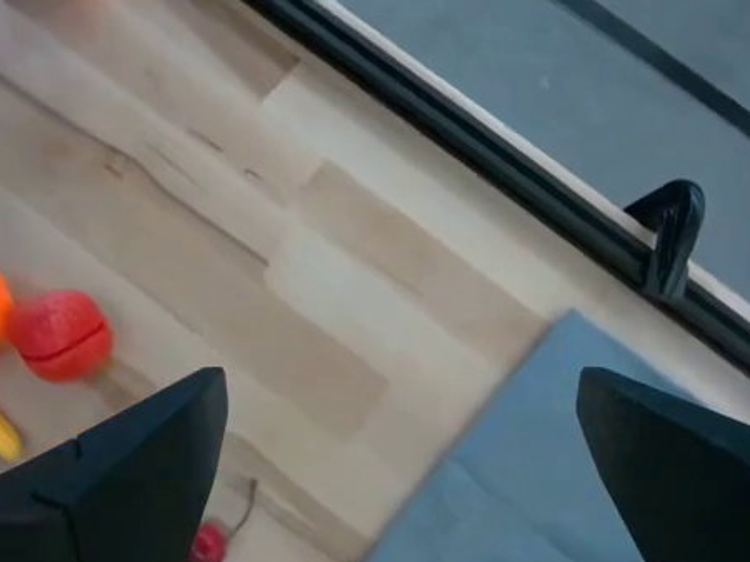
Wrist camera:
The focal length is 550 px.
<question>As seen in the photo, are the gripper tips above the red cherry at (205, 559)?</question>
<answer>Yes</answer>
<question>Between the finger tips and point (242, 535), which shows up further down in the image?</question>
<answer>Point (242, 535)</answer>
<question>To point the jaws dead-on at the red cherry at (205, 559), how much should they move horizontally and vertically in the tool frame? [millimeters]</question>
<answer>Left by 89 millimeters and down by 153 millimeters</answer>
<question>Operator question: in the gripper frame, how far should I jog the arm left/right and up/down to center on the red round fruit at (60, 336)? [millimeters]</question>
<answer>Left by 155 millimeters and down by 50 millimeters</answer>
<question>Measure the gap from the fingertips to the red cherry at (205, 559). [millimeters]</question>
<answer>205 millimeters</answer>
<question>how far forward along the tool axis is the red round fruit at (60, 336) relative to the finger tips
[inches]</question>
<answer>5.3 inches</answer>
